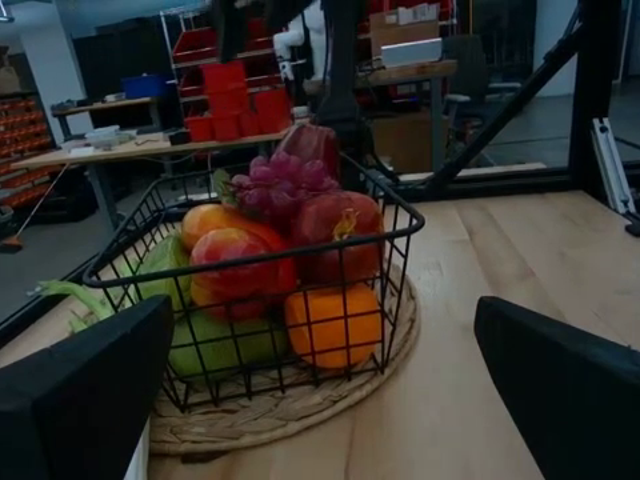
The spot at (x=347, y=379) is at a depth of 34 cm.
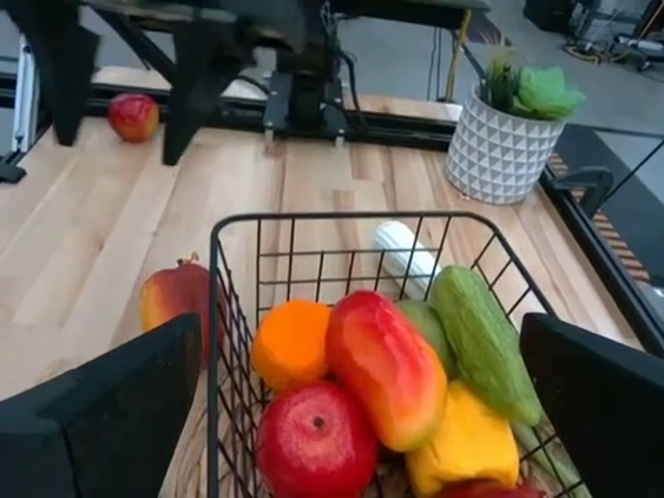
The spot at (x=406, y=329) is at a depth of 29 cm.
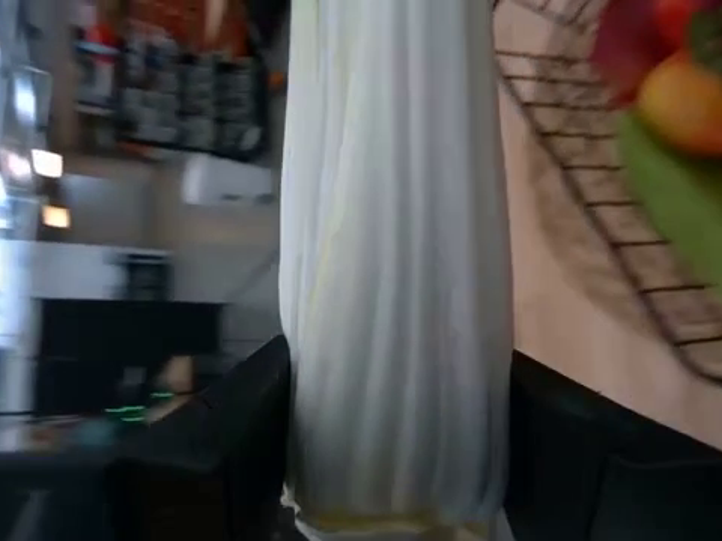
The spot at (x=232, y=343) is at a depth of 384 cm.
